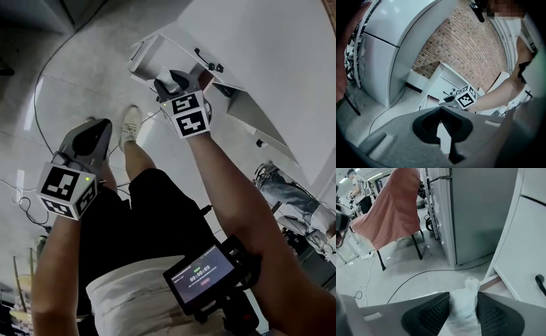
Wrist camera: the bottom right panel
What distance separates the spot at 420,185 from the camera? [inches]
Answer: About 29.5 in
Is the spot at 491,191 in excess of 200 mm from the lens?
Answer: Yes
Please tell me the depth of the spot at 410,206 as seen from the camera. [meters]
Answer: About 0.682 m
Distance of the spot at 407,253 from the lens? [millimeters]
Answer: About 1112 mm
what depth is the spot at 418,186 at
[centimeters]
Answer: About 68.2 cm
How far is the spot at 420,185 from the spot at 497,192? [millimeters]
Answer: About 771 mm
